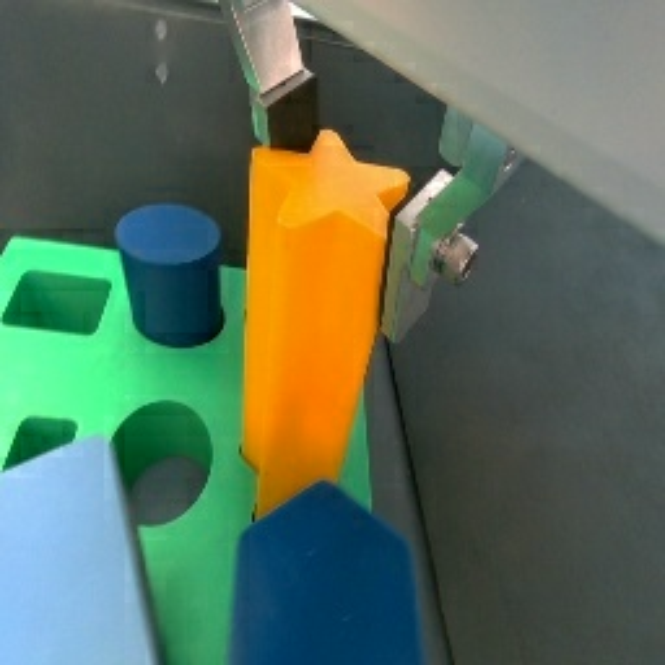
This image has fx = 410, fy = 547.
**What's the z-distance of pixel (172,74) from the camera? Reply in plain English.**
It's about 27.0 cm away.

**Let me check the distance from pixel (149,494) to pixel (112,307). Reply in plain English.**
Estimated: 8.8 cm.

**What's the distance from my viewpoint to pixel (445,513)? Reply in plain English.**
Roughly 25.6 cm from the viewpoint.

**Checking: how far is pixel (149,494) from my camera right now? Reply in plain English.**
Approximately 23.7 cm.

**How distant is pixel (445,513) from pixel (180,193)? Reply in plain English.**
25.5 cm or so.

